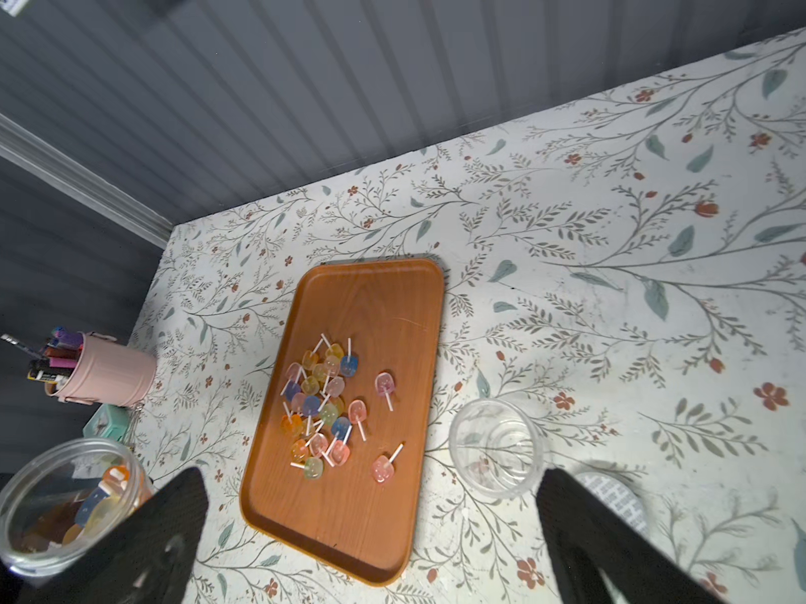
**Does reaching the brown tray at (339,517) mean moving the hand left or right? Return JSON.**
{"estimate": "left"}

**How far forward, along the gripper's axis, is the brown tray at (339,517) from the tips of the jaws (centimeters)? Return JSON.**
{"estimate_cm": 15.0}

